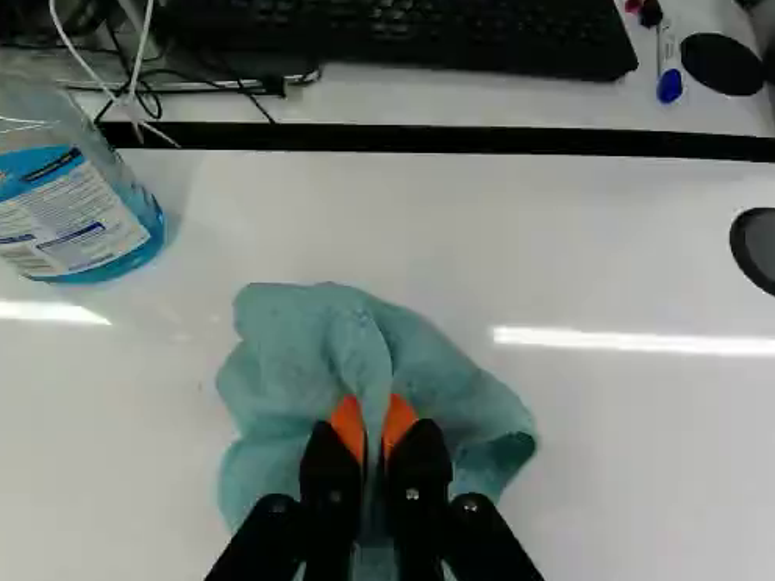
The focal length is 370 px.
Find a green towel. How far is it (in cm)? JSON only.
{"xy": [322, 342], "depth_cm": 18.4}
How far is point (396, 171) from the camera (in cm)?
32.7
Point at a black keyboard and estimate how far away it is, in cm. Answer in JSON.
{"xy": [392, 17], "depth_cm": 33.6}
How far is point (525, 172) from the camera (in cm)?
32.8
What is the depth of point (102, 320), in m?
0.28
